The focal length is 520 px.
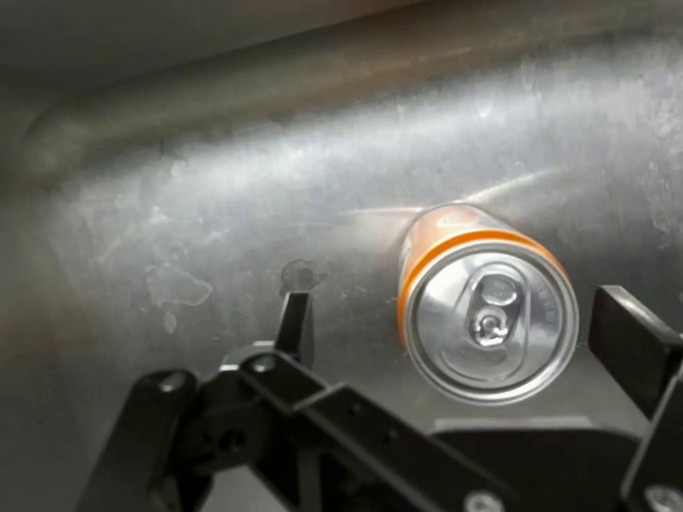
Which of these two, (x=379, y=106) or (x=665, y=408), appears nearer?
(x=665, y=408)

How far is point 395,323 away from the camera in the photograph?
0.271 meters

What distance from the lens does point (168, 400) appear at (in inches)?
4.05

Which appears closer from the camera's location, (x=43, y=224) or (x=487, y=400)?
(x=487, y=400)

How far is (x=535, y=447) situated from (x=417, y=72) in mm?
199

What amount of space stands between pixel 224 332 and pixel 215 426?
0.180 m

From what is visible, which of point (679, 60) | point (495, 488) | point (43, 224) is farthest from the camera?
point (43, 224)

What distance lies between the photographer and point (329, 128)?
0.256 metres

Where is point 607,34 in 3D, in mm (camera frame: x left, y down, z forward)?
(-122, -102, 235)

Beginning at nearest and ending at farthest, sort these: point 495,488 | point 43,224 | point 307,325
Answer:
point 495,488, point 307,325, point 43,224

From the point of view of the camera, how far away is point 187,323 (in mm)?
282

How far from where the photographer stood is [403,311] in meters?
0.165

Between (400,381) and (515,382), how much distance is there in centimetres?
11.5

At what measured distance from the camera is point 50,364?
270 mm

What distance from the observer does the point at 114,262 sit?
279mm

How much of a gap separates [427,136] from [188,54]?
115 mm

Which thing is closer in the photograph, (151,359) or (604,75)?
(604,75)

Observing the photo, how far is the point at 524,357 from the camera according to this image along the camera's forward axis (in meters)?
0.165

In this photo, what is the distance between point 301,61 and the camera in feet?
0.818

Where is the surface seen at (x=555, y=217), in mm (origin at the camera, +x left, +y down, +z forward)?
(-105, -19, 252)

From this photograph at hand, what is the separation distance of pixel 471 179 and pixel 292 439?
186 millimetres

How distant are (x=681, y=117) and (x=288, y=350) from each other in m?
0.222

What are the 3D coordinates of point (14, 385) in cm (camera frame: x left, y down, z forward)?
(14.9, 5.9, 24.2)
